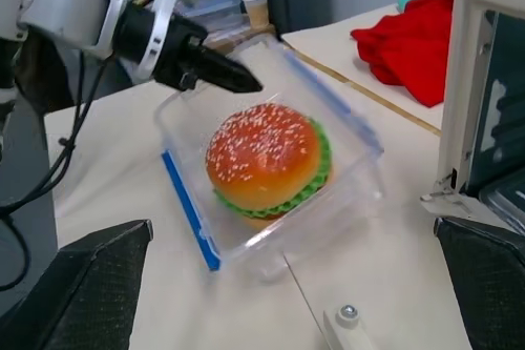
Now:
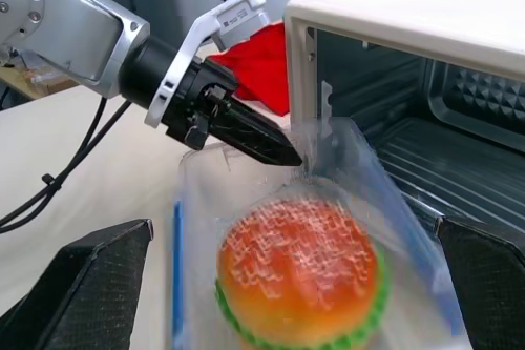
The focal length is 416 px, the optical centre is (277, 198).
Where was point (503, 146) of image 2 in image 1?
out of view
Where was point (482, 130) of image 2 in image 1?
out of view
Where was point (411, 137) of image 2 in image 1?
out of view
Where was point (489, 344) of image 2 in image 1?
on the gripper
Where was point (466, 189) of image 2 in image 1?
out of view
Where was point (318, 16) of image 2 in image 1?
out of view
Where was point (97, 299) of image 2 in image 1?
on the gripper
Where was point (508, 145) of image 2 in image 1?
out of view
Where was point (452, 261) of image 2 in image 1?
on the gripper
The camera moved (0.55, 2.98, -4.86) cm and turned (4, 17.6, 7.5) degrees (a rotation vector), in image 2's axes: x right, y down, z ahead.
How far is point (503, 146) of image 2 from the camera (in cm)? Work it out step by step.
Same point in image 1: out of view, so can't triangulate
Estimated depth ≈ 39.2 cm
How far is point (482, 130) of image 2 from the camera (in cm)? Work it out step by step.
Same point in image 1: out of view, so can't triangulate
Estimated depth ≈ 40.9 cm
